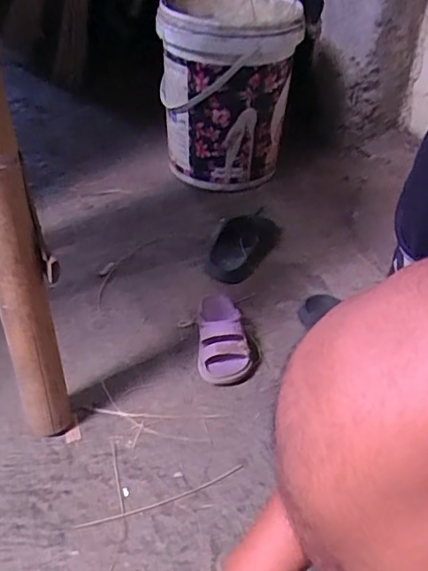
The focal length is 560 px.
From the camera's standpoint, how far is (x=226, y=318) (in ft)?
3.000

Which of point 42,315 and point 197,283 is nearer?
point 42,315

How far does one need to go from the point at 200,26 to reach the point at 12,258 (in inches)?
28.12

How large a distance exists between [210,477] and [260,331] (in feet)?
1.022

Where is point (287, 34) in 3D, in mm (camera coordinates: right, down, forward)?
(151, -513, 1167)

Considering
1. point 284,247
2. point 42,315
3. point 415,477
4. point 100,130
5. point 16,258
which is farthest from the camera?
point 100,130

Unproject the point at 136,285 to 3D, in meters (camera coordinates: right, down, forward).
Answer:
(-0.148, 0.001, 1.064)

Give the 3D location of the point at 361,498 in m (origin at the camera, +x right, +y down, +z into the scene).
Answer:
(0.065, 0.094, 0.244)

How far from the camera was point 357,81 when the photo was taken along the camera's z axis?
1374mm

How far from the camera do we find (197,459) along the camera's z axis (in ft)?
2.502

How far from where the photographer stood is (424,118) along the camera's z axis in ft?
4.774

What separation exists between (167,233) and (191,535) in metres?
0.675

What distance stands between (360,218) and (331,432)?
42.22 inches

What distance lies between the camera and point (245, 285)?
3.523 ft

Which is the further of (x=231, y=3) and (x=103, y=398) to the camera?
(x=231, y=3)

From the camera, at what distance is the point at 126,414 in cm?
81.2

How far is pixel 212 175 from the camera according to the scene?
1.322 metres

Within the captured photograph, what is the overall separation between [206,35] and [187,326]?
0.577 m

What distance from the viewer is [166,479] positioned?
28.99 inches

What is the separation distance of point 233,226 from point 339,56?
578 millimetres

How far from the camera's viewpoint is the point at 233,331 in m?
0.896

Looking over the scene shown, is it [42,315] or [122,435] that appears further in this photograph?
[122,435]

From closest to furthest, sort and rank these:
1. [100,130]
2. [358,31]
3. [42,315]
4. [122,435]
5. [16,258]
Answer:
1. [16,258]
2. [42,315]
3. [122,435]
4. [358,31]
5. [100,130]
